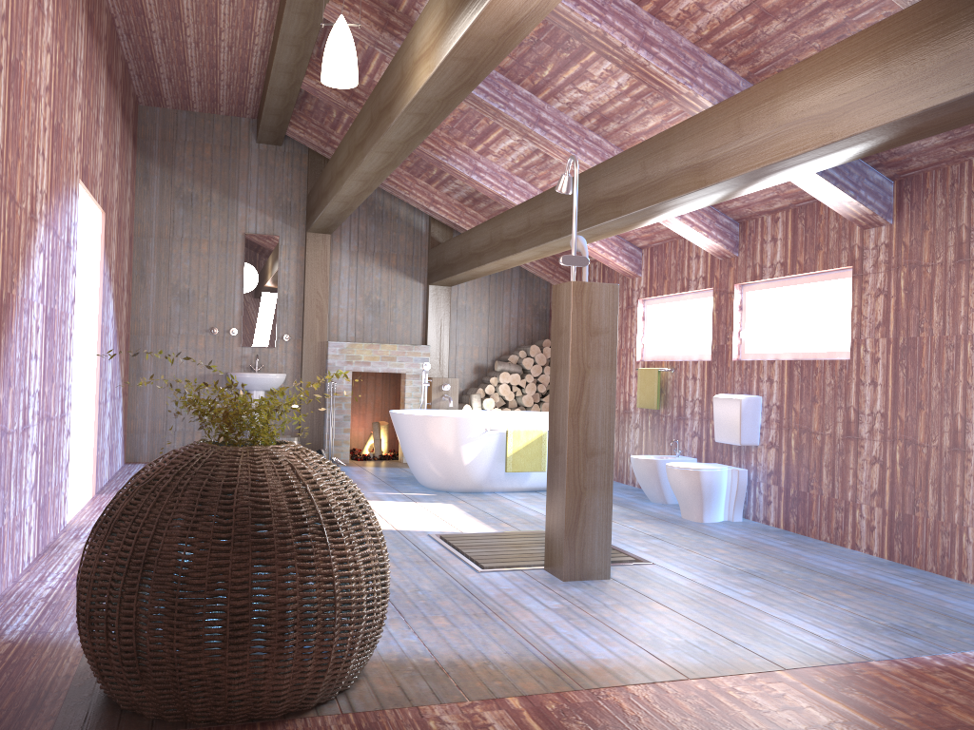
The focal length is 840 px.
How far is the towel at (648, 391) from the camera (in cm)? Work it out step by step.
Edges: (649, 368), (648, 408)
Real size ~ 36.2 cm
Size in the image = sqrt((649 - 648)**2 + (408 - 368)**2) = 40 px
Distance = focal length * real size / size in the image = 840 * 36.2 / 40 = 760.2 cm
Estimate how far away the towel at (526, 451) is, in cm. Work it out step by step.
Edges: (526, 429), (526, 472)
Real size ~ 35.3 cm
Size in the image = 472 - 429 = 43 px
Distance = focal length * real size / size in the image = 840 * 35.3 / 43 = 689.6 cm
